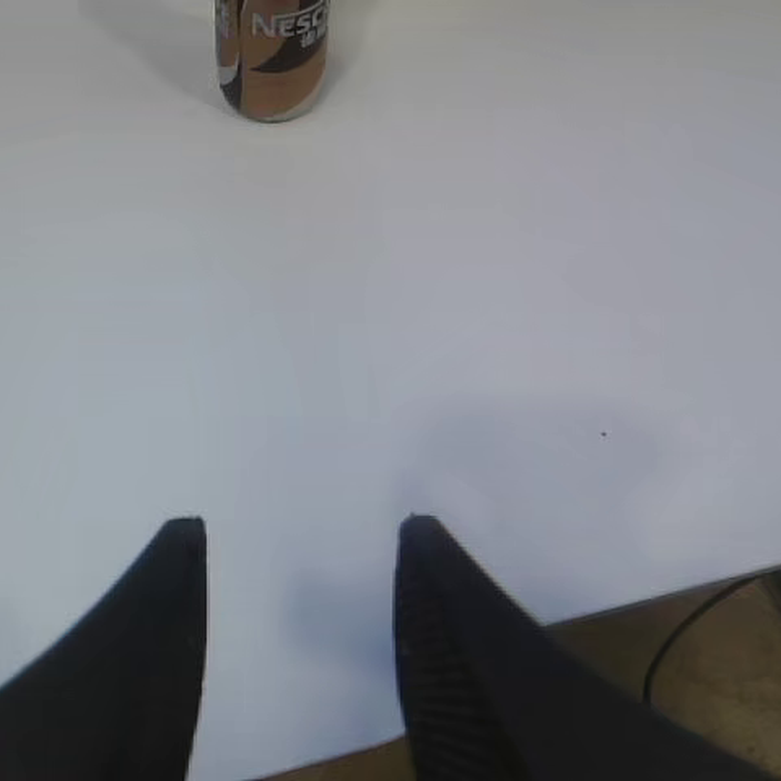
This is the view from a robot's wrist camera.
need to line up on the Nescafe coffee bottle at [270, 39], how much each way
Slide 1.2 cm to the left and 8.0 cm up.

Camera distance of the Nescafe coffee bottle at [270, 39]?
It's 40.4 cm away.

